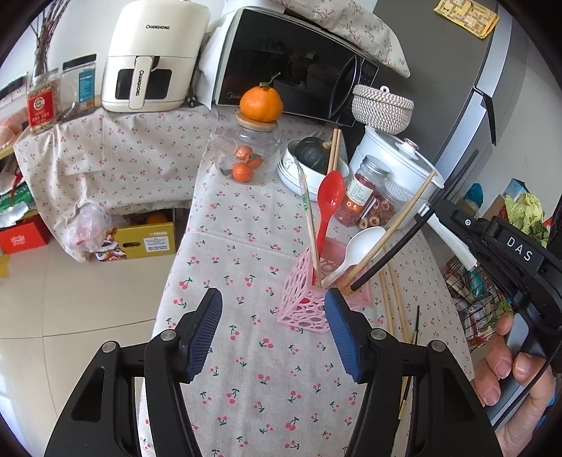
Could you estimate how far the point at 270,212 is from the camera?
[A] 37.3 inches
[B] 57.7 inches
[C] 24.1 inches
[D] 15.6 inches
D
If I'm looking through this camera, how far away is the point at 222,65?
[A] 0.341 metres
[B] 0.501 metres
A
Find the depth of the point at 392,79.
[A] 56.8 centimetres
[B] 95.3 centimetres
A
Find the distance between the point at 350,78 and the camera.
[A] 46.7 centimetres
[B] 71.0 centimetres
A
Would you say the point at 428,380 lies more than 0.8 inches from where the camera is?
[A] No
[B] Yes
B
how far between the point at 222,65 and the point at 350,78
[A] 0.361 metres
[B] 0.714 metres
A
